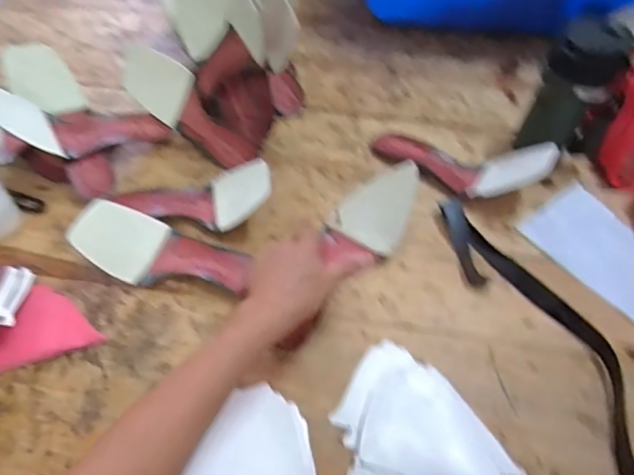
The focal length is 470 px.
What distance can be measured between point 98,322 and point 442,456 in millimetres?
384

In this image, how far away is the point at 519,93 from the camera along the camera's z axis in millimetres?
808

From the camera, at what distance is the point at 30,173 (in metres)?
0.64

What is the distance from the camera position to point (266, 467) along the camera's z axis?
0.43 m

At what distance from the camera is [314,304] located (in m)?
0.43

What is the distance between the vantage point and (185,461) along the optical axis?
0.33 metres

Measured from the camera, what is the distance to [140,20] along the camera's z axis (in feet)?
3.06

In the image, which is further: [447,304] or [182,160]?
[182,160]

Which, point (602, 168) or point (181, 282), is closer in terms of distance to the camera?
point (181, 282)

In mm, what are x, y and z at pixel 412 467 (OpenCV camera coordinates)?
(88, 213, 435)

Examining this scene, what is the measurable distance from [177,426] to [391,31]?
2.750 ft

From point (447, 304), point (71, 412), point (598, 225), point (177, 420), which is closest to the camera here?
point (177, 420)

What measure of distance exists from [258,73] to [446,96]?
0.32m

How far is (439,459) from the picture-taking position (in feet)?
1.44

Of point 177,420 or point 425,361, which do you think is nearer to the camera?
point 177,420

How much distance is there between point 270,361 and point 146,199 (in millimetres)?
276

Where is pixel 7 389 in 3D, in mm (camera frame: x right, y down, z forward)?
(-317, 156, 462)

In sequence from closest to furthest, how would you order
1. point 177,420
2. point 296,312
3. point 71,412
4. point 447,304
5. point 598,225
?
1. point 177,420
2. point 296,312
3. point 71,412
4. point 447,304
5. point 598,225

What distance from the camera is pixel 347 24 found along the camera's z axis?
92.4cm

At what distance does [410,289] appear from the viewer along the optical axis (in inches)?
21.87

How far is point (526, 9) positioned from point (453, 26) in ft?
0.41

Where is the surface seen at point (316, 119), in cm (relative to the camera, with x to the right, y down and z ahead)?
(-0.2, -18.7, 73.7)

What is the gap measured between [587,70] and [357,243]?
1.177 feet
